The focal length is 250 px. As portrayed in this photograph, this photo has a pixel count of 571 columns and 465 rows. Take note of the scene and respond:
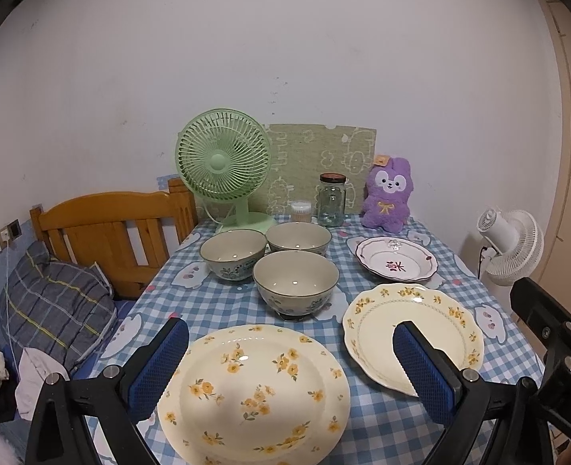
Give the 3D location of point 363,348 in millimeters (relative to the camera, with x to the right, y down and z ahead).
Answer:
(101, 149, 281)

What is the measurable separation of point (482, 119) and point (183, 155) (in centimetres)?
96.2

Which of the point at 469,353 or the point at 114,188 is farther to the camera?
the point at 114,188

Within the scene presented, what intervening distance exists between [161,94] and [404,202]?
2.618ft

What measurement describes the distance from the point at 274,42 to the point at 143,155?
21.08 inches

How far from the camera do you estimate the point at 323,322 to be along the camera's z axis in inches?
13.87

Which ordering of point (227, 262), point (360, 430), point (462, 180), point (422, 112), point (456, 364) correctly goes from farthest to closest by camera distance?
point (462, 180) → point (422, 112) → point (227, 262) → point (456, 364) → point (360, 430)

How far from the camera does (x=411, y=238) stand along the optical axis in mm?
607

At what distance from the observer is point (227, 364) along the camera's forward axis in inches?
10.52

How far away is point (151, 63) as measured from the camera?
554 millimetres

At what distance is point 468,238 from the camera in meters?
0.790

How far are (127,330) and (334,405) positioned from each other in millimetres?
331

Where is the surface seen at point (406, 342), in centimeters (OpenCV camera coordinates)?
(5.3, 4.8, 9.1)

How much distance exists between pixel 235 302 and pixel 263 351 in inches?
5.21

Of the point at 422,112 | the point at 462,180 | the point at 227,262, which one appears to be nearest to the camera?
the point at 227,262

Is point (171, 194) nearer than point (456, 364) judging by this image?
No

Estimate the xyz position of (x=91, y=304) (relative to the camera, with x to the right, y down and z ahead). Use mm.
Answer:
(-707, 245, 652)

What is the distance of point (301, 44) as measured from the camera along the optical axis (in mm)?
552

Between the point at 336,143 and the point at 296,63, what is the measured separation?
0.890 ft

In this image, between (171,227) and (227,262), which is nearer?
(227,262)

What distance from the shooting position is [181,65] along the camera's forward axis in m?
0.568

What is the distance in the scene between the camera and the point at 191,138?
1.551 feet

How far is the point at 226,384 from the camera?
0.802 ft
